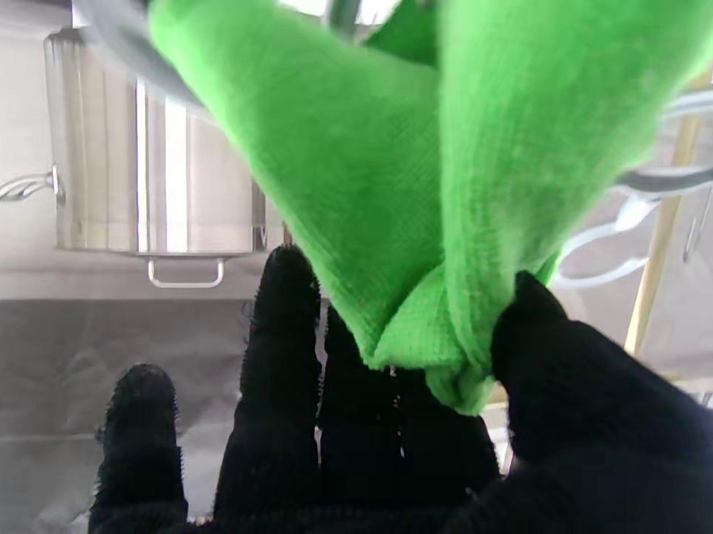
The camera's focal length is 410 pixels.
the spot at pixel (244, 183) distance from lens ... 50.7 cm
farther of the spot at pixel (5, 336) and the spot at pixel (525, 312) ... the spot at pixel (5, 336)
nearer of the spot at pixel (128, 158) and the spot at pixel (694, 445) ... the spot at pixel (694, 445)
